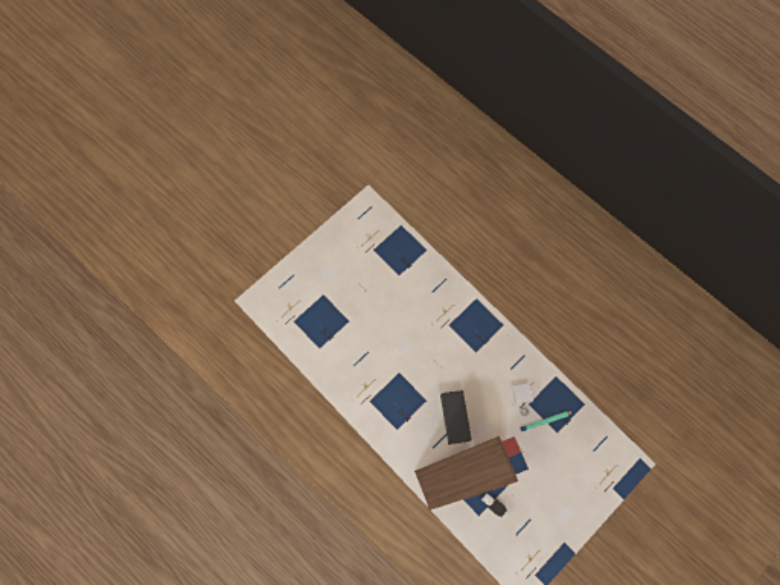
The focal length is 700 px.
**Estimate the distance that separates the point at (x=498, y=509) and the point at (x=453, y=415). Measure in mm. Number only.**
154

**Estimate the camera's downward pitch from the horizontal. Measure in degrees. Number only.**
74

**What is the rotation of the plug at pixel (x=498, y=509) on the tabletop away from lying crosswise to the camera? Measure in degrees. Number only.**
40

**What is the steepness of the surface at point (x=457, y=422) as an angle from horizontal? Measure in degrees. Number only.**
0

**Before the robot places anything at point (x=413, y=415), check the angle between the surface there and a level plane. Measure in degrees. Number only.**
0

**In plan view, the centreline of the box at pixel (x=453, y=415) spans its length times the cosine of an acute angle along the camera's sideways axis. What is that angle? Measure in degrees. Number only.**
82

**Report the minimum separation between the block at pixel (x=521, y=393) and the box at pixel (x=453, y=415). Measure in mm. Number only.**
82

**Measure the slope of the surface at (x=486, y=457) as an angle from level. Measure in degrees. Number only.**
59

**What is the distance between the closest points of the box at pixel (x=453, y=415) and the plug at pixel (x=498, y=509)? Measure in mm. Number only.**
81

